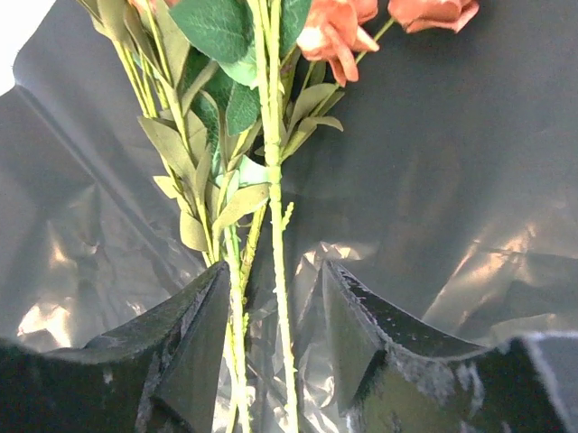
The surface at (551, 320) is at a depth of 18.7 centimetres.
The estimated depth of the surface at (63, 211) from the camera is 28.0 centimetres.
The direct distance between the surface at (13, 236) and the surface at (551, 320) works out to 36.0 centimetres.
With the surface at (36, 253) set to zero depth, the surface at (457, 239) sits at -9.9 centimetres.
